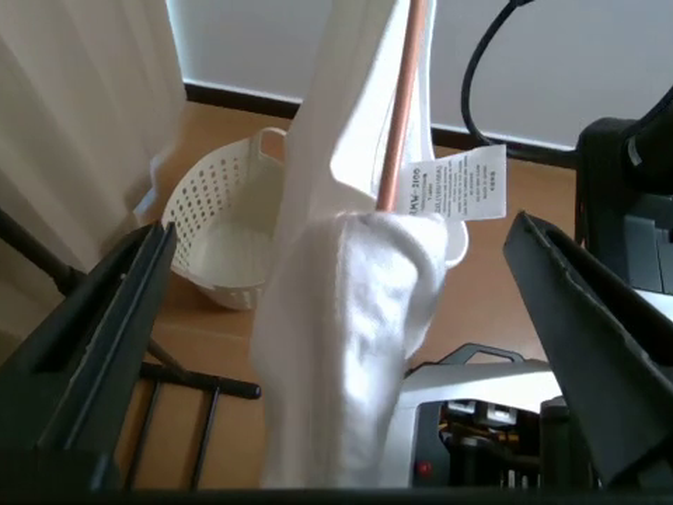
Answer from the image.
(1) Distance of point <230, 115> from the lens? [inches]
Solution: Roughly 64.1 inches.
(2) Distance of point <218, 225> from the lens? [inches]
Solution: Roughly 56.0 inches.
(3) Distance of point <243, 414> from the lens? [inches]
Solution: Roughly 48.9 inches.
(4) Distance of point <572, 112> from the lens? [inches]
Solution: Roughly 56.1 inches.
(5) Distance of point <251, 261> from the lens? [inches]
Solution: Roughly 55.6 inches.
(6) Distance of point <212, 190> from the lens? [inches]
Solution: Roughly 50.2 inches.
